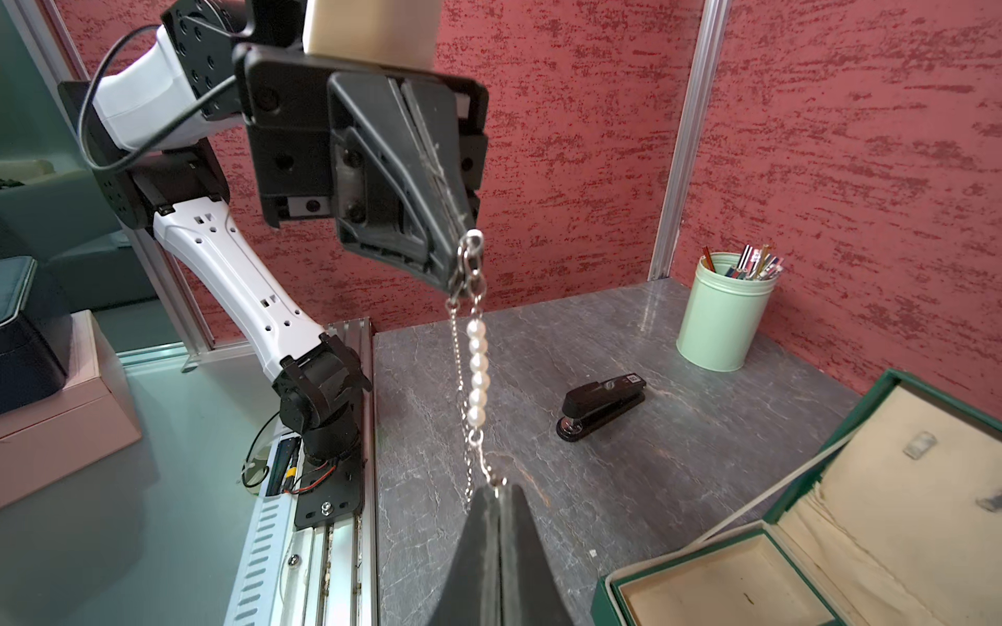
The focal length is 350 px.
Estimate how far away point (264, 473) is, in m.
0.44
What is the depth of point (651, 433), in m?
0.48
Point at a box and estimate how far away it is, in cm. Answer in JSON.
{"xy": [874, 544], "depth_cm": 28.0}
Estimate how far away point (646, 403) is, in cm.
52.8
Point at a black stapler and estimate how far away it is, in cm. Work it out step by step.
Location: (596, 402)
Opposite edges: (556, 426), (639, 376)
Span in the image = sqrt((639 - 556)^2 + (426 - 376)^2) = 97 px
Actual span ≈ 14.2 cm
Depth = focal length * actual span / span in the image = 350 * 14.2 / 97 = 51.2 cm
